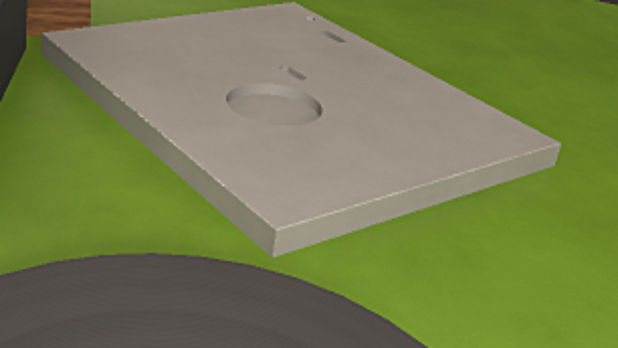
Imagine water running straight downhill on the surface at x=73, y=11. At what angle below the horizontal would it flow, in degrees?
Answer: 90
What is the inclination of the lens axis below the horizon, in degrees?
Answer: 29
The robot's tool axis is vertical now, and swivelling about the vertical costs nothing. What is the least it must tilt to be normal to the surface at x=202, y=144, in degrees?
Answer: 0
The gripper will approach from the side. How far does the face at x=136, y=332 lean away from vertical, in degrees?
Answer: 66
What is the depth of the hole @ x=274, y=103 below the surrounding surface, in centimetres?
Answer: 0.6
